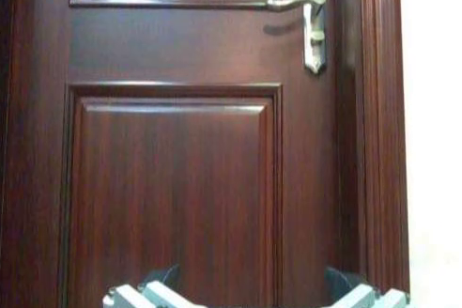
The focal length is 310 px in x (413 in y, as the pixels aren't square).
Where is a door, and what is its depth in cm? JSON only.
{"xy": [168, 177], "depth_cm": 62.5}
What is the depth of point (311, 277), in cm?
61.0
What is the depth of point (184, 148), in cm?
63.0
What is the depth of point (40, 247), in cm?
60.9
